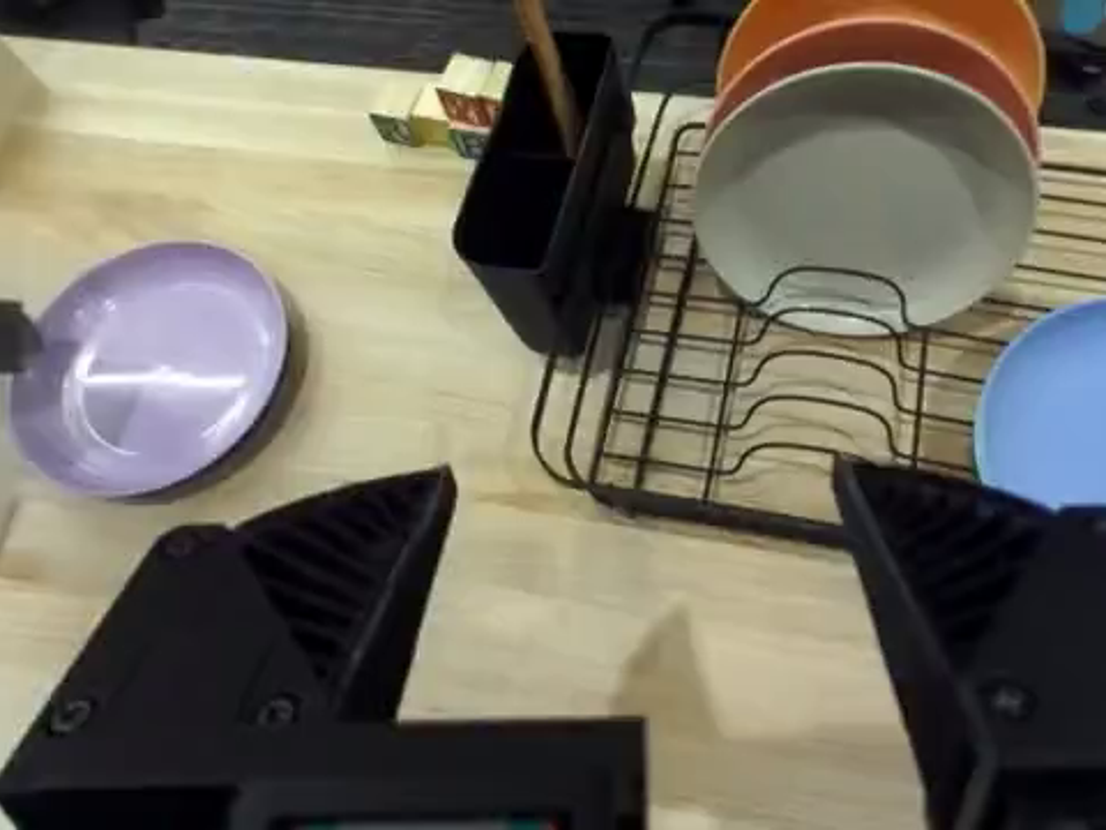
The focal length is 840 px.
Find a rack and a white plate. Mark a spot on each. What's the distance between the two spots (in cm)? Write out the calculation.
Rack: pixel (710, 402), depth ≈ 50.5 cm
White plate: pixel (865, 169), depth ≈ 44.3 cm
Gap across the image ≈ 14.4 cm
Depth gap = 50.5 - 44.3 = 6.2 cm
Total distance = √(gap across the image² + depth gap²) = √(14.4² + 6.2²) = 15.7 cm
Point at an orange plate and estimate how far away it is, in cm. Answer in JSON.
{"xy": [860, 38], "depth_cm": 39.3}
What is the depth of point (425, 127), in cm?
58.3
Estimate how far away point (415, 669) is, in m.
0.46
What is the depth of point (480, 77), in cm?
54.6
